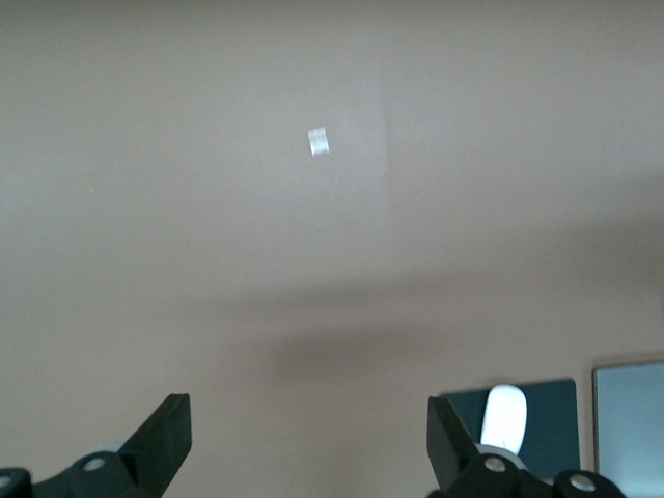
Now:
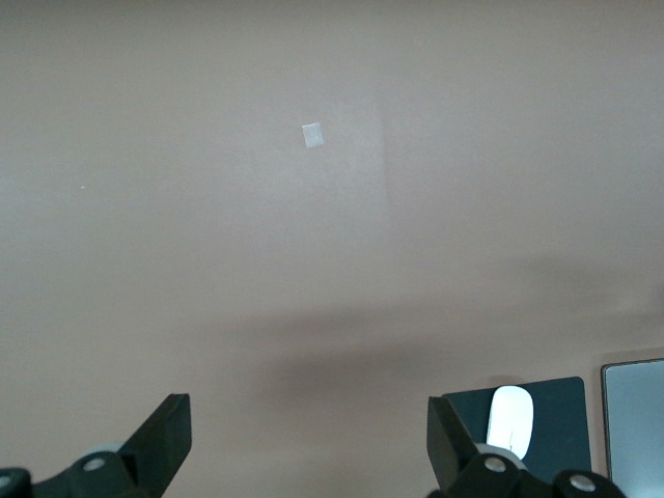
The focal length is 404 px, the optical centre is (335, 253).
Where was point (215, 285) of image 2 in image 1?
[221, 287]
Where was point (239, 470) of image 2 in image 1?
[243, 462]
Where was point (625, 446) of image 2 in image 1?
[612, 444]
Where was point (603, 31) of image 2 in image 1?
[607, 42]
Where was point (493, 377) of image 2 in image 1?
[489, 376]
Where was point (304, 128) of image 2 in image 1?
[310, 133]
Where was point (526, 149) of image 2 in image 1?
[528, 158]
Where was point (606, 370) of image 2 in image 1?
[597, 373]
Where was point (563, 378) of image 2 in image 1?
[556, 379]
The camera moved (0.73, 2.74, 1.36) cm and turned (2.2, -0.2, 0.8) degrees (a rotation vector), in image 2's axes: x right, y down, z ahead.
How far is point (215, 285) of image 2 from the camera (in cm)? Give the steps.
In image 1: (221, 287)
Lens distortion: small
With the camera's turn undone = (221, 287) rotated by (-2.2, 0.2, -0.8) degrees = (223, 304)
Disparity in y = 304 - 285 = 19 px
Pixels from centre = 304 - 253 = 51 px
Depth = (focal length * move down - pixels from centre * move ahead) / disparity = (404 * 2.74 - 51 * 1.36) / 19 = (1106.96 - 69.36) / 19 = 1037.6 / 19 = 54.6 cm
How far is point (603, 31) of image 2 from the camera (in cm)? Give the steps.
In image 1: (607, 42)
Lens distortion: small
With the camera's turn undone = (607, 42) rotated by (-2.2, 0.2, -0.8) degrees = (601, 57)
Disparity in y = 57 - 31 = 26 px
Pixels from centre = 57 - 253 = -196 px
Depth = (focal length * move down - pixels from centre * move ahead) / disparity = (404 * 2.74 - (-196) * 1.36) / 26 = (1106.96 - (-266.56)) / 26 = 1373.52 / 26 = 52.8 cm
